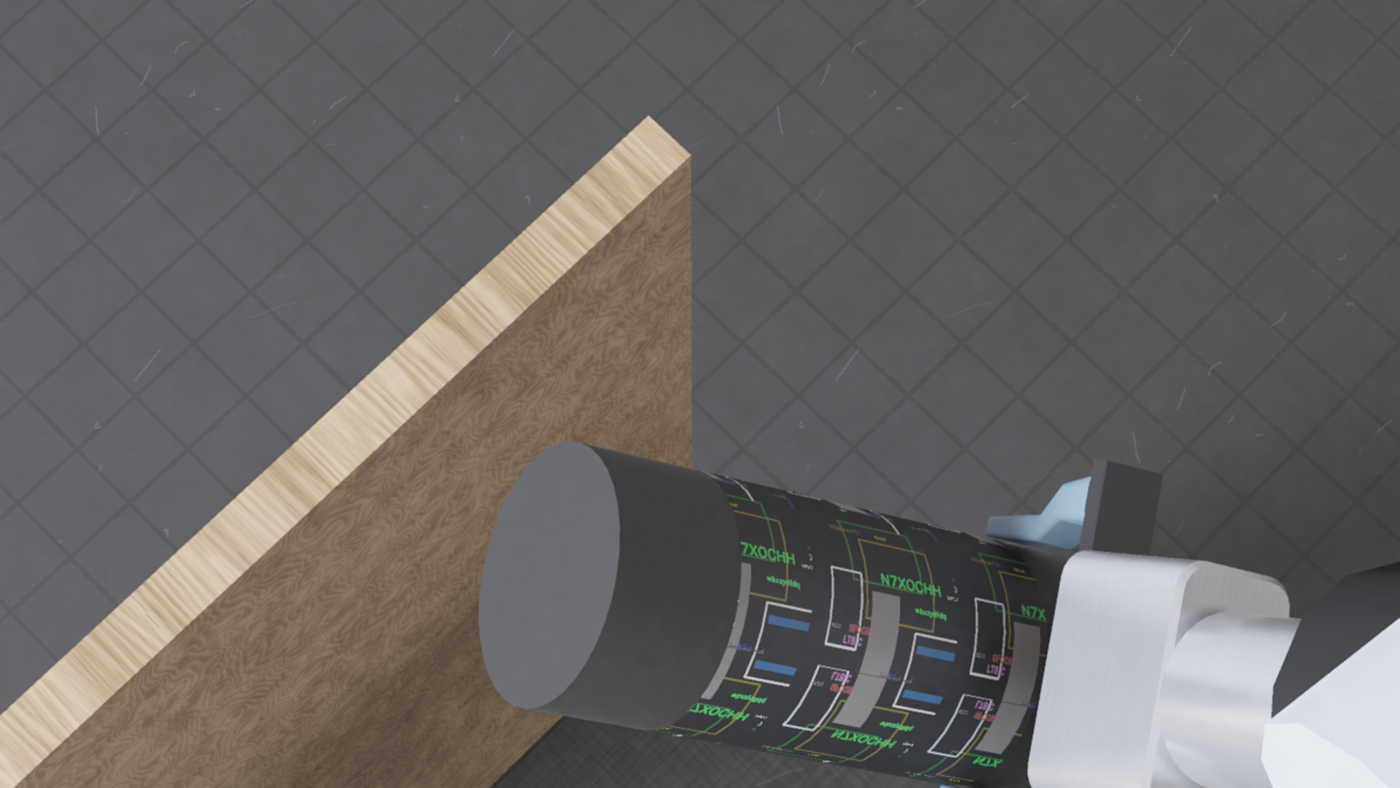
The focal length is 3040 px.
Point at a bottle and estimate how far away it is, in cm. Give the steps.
Location: (765, 619)
Endpoints: (484, 563), (1045, 665)
Span in pixels = √((1045 − 484)² + (665 − 563)²) = 570 px
Real span ≈ 16.8 cm
Depth = focal length × real span ÷ span in pixels = 3040 × 16.8 ÷ 570 = 89.6 cm
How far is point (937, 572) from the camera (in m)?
0.884
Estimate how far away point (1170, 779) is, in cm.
82.2
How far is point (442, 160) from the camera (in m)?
2.258
